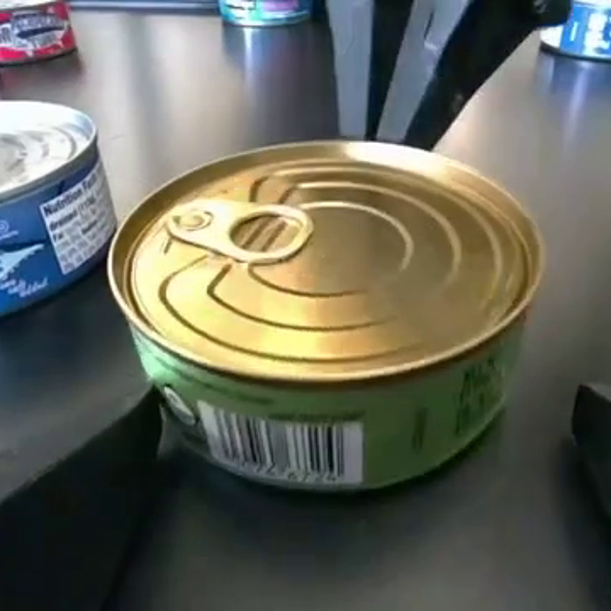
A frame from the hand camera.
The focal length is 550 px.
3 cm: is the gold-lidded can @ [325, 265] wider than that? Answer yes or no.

yes

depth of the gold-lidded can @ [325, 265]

Its depth is about 3.9 in.

